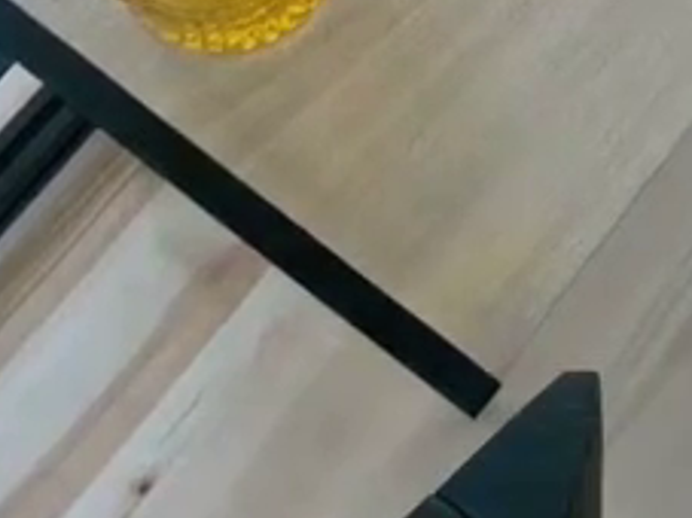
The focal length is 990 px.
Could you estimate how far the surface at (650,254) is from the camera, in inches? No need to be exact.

The range from the camera to the surface at (650,254) is 16 inches.

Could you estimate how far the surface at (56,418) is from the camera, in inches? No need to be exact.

The range from the camera to the surface at (56,418) is 17 inches.

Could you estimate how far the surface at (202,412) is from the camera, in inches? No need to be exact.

The range from the camera to the surface at (202,412) is 17 inches.

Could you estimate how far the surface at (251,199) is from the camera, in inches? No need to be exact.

The range from the camera to the surface at (251,199) is 10 inches.

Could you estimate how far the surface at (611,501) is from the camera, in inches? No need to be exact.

The range from the camera to the surface at (611,501) is 16 inches.

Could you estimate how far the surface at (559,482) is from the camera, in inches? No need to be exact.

The range from the camera to the surface at (559,482) is 3 inches.

